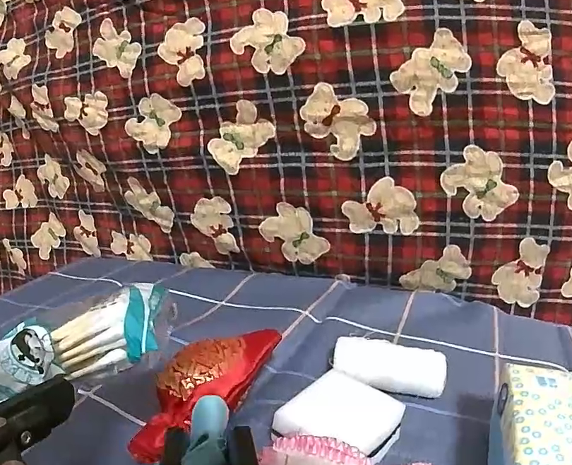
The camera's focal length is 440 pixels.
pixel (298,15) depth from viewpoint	0.387 metres.
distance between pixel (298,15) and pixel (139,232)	0.350 metres.
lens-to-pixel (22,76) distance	0.510 metres.
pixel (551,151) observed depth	0.350 metres.
